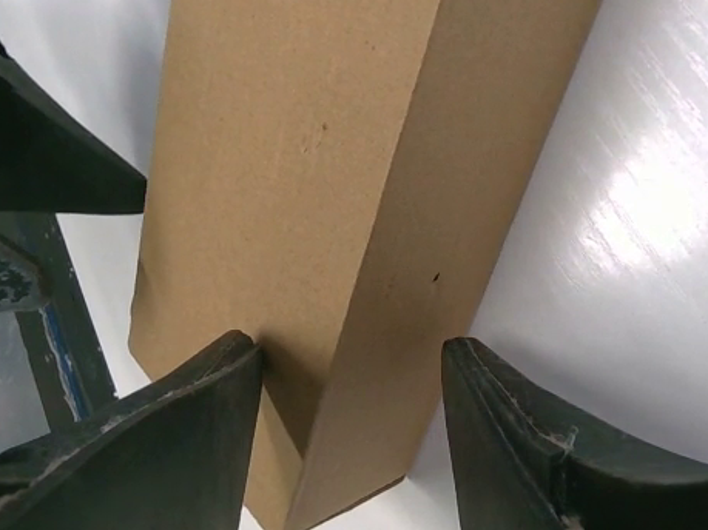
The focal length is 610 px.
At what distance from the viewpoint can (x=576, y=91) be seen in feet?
0.459

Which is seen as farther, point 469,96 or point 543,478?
point 469,96

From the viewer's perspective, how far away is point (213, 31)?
0.151 m

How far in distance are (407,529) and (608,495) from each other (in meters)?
0.159

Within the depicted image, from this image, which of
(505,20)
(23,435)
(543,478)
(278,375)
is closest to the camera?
(543,478)

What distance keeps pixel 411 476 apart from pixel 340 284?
9.4 centimetres

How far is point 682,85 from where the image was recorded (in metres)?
0.123

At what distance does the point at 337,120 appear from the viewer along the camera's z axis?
0.121 metres

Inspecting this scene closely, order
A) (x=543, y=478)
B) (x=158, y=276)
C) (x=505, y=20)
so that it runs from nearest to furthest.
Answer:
(x=543, y=478), (x=505, y=20), (x=158, y=276)

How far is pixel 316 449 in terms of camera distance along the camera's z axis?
0.473 ft

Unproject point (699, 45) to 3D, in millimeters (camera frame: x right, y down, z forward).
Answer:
(70, -44, 120)

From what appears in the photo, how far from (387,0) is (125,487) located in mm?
89

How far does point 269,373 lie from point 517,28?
0.313 ft

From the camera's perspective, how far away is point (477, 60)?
0.369 feet

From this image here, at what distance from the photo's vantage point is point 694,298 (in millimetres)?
126

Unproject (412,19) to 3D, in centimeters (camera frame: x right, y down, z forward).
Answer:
(1.0, -4.2, 10.4)

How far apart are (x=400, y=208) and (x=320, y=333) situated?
34 mm

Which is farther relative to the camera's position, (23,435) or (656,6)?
(23,435)

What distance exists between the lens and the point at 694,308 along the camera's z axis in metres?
0.127

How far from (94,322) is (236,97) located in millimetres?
269

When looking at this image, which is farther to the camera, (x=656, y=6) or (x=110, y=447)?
(x=656, y=6)

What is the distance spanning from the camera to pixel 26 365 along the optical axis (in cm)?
47.7

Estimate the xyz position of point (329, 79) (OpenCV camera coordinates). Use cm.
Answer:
(-0.5, -3.7, 12.1)
